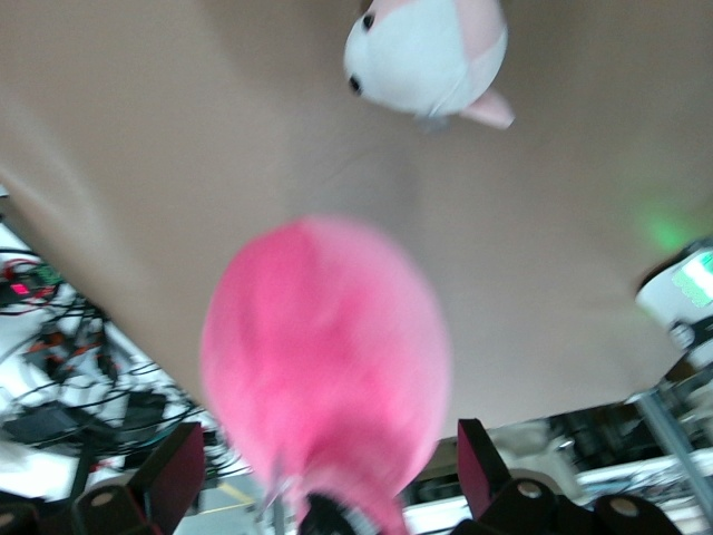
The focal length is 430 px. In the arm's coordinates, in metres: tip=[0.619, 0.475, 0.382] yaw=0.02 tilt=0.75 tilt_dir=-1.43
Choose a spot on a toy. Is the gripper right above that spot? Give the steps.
Toy: pixel (425, 58)
Where the gripper would land: (298, 35)
Gap right in the picture ≈ 0.081 m
Gap up in the picture ≈ 0.041 m, after correcting for the viewing angle (in raw pixels, the point is below the landing spot)
Picture right, in the arm's axes = (cos(yaw), sin(yaw)) = (cos(0.02), sin(0.02)) = (1.000, 0.020)
Picture up, in the arm's axes = (-sin(yaw), cos(yaw)) = (-0.020, 1.000)
Move = gap right × picture right + gap up × picture up = 0.081 × (1.000, 0.020) + 0.041 × (-0.020, 1.000) = (0.080, 0.043) m
Goal = tip + move = (0.619, 0.475) + (0.080, 0.043) = (0.699, 0.518) m
Distance to move = √(0.080² + 0.043²) = 0.091 m
Lined up (within 0.02 m)? 0.091 ≥ 0.02, so no
